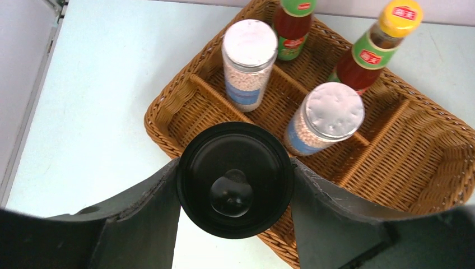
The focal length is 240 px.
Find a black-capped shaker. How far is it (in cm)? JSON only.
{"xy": [235, 182], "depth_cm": 11.8}
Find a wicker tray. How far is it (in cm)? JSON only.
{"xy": [437, 162], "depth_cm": 36.4}
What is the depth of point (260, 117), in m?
0.390
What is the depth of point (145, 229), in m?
0.084
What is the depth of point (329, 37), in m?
0.362
